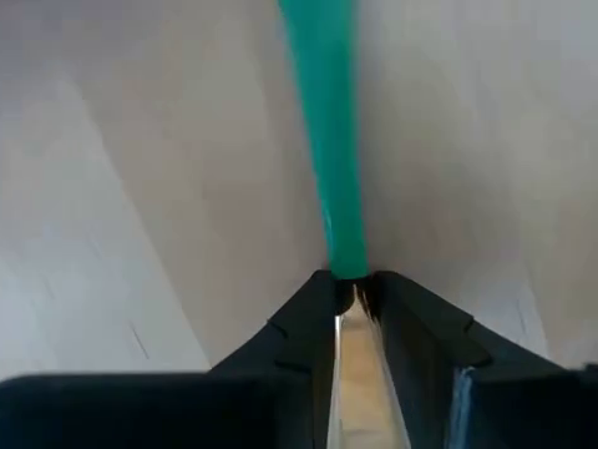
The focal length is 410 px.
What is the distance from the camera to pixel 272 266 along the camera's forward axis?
0.091 metres

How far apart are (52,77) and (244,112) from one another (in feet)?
0.131

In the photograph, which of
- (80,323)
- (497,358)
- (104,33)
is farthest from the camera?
(80,323)

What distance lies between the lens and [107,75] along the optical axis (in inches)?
3.29

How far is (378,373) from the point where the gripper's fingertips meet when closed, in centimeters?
2.1

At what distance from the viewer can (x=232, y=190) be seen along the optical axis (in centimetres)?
8.7

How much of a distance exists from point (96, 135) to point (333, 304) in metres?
0.061

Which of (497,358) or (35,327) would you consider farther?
(35,327)

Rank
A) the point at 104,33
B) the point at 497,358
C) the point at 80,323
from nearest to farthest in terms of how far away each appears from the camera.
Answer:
the point at 497,358, the point at 104,33, the point at 80,323

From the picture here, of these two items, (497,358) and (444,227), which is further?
(444,227)

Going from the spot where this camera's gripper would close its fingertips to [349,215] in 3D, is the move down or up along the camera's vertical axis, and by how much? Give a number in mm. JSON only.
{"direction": "up", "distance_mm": 21}

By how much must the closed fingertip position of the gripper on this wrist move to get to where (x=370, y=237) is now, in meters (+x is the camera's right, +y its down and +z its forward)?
(-0.001, -0.016, -0.021)

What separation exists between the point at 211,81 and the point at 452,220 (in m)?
0.057

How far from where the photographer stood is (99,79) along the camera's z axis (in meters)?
0.084

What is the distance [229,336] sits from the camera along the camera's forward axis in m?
0.098

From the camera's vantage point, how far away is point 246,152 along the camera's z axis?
8.5 cm

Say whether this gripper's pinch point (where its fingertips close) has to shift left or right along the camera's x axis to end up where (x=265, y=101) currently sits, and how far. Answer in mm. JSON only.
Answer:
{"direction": "left", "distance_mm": 23}

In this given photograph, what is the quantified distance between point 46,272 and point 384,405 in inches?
3.47

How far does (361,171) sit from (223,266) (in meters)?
0.037

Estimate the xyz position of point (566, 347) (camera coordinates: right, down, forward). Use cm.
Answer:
(6.1, 2.8, 8.9)

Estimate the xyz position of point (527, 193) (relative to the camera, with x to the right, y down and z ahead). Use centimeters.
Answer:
(4.7, -0.6, 8.0)

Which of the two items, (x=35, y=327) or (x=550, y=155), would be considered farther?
(x=35, y=327)

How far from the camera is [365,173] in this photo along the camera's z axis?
3.28 inches

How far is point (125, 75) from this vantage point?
83 mm

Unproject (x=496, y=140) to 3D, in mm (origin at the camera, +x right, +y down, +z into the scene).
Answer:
(39, -17, 78)

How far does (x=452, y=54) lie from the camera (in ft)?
0.246

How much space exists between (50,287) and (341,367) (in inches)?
2.86
